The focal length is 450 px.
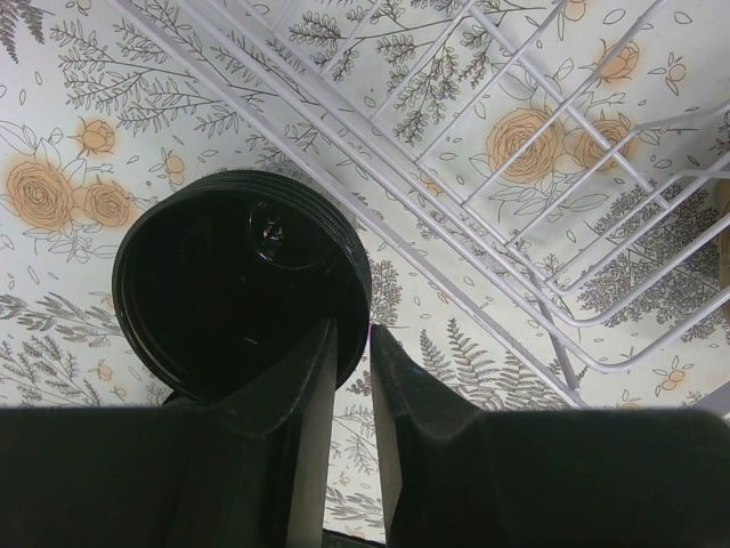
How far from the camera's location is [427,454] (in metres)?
0.045

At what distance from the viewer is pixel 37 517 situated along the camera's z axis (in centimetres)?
2.9

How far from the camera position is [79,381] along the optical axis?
0.326m

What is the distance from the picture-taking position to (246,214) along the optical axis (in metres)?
0.217

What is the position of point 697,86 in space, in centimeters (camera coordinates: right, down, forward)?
(16.7, -9.4, 21.7)

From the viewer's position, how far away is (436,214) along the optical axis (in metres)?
0.253

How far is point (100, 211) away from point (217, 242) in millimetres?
114

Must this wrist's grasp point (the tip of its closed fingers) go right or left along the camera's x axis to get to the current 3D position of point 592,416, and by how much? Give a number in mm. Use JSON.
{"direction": "right", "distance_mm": 19}

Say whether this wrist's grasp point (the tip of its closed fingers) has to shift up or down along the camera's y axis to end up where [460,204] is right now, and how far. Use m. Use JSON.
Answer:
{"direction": "up", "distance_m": 0.053}

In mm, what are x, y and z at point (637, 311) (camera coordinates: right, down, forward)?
(172, 20, 271)

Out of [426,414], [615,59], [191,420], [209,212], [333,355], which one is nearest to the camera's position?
[191,420]

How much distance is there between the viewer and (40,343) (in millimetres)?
313

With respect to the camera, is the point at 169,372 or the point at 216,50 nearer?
the point at 169,372

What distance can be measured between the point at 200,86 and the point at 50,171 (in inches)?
4.22

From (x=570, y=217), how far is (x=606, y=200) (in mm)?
20

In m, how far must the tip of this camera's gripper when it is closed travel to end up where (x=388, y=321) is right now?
0.137

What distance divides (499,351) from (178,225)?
210 mm

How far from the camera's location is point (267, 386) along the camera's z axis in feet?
0.293

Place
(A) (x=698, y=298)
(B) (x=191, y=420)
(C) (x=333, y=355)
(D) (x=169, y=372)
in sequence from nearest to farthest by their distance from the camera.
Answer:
(B) (x=191, y=420) → (C) (x=333, y=355) → (D) (x=169, y=372) → (A) (x=698, y=298)

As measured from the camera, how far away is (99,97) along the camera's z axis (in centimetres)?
23.9

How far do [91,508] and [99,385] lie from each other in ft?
1.140

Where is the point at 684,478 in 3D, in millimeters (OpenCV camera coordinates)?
(23, 14, 31)

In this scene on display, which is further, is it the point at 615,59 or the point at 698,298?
the point at 698,298

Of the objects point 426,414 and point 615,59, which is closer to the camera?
point 426,414

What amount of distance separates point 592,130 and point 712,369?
197mm

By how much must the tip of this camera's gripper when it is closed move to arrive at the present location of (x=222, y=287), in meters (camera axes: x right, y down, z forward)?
(-0.059, -0.014, 0.054)

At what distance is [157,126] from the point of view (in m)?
0.243
